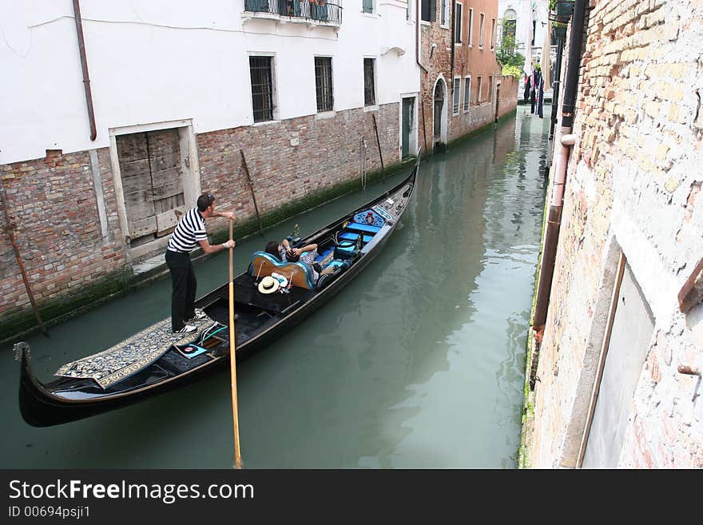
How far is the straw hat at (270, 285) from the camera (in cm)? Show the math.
Edge pixels: (257, 285), (279, 285)
Real span ≈ 19.9 cm
Apparent span = 279 − 257 = 22 px
Focal length ≈ 540 px
Depth = focal length × real span ÷ apparent span = 540 × 19.9 ÷ 22 = 488.5 cm
